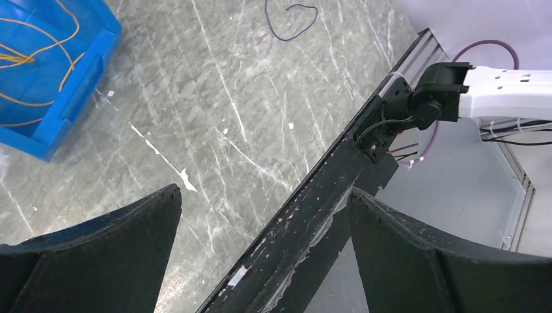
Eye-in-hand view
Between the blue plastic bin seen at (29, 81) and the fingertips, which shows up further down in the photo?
The fingertips.
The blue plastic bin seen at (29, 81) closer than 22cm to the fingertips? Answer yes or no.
No.
